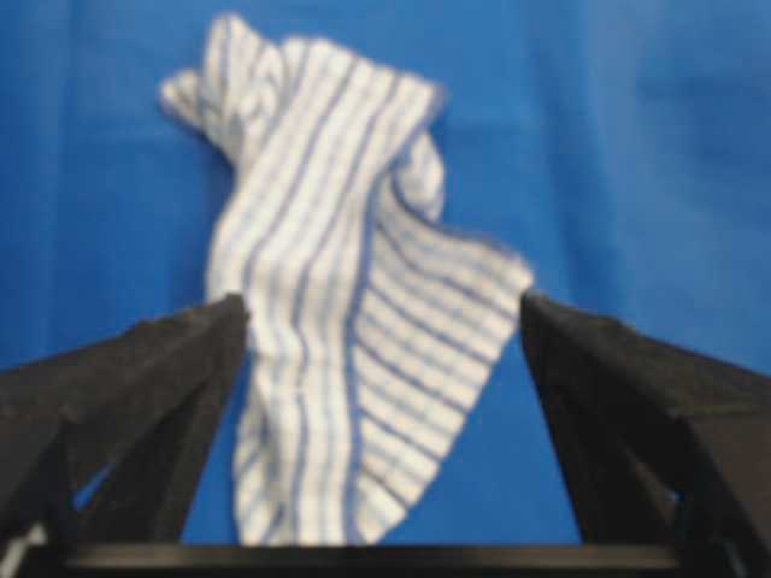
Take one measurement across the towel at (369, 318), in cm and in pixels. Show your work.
Actual span ≈ 27.6 cm
Opposite edges: (320, 38), (404, 515)
Span in pixels = sqrt((404 - 320)^2 + (515 - 38)^2) = 484 px
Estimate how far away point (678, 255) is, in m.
0.408
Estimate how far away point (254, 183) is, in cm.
40.4
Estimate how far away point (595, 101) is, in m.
0.443
